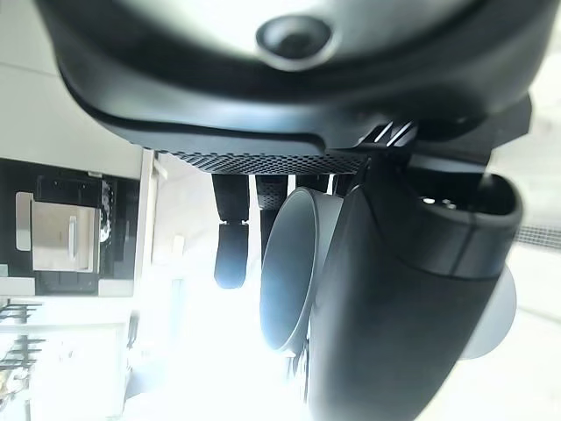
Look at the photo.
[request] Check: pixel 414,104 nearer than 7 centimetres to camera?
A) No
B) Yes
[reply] B
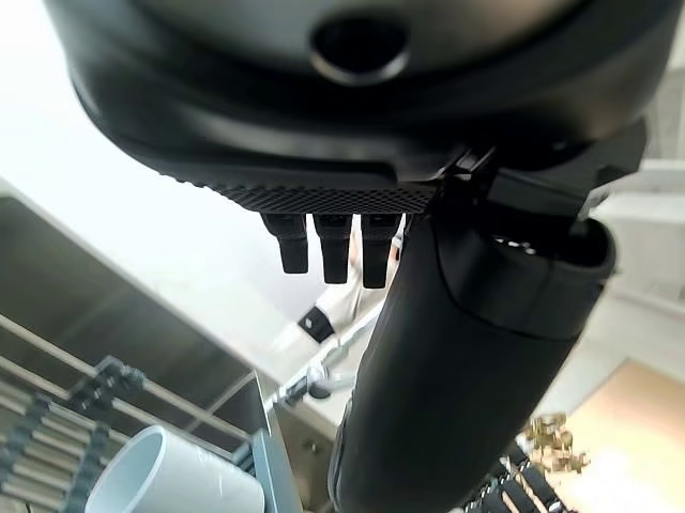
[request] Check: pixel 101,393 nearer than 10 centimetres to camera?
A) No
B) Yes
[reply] A
